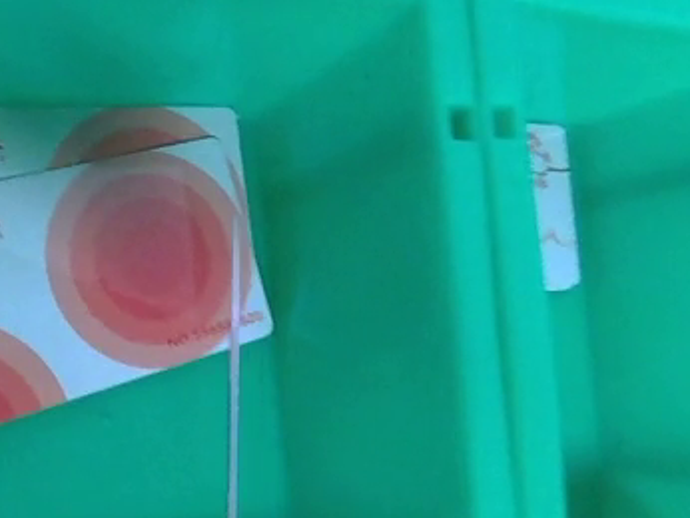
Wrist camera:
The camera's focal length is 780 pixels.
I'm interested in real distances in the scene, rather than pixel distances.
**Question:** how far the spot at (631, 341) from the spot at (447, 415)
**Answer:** Approximately 13.4 centimetres

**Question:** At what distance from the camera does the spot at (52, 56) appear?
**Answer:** Approximately 15.8 centimetres

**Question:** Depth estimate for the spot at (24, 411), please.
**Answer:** Approximately 16.9 centimetres

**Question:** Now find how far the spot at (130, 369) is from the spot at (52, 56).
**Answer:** Approximately 7.4 centimetres

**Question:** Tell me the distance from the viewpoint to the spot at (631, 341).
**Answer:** Approximately 26.8 centimetres

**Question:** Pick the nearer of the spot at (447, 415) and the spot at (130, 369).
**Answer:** The spot at (447, 415)

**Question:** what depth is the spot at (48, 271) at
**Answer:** Approximately 17.8 centimetres

